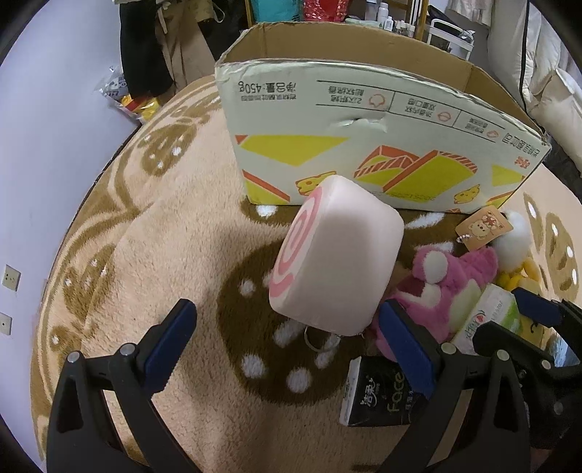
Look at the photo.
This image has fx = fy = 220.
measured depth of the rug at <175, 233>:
169 millimeters
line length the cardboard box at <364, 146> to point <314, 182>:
43 millimeters
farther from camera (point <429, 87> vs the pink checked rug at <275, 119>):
Not in the image
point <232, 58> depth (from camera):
89 millimeters
